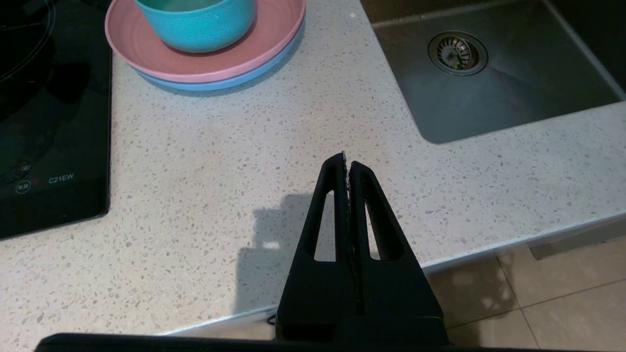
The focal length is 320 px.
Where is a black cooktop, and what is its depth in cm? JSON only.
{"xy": [55, 52], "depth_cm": 34.2}
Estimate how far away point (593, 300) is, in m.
0.98
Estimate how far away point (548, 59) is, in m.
0.62
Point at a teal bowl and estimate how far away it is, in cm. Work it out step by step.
Location: (198, 26)
Endpoints: (151, 26), (250, 26)
Span in pixels = 250 - 151 = 99 px
Actual span ≈ 8.9 cm
Distance from the camera = focal length * actual span / span in pixels = 320 * 8.9 / 99 = 28.8 cm
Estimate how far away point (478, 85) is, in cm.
60.2
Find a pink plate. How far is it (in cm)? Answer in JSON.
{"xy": [172, 65], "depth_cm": 31.5}
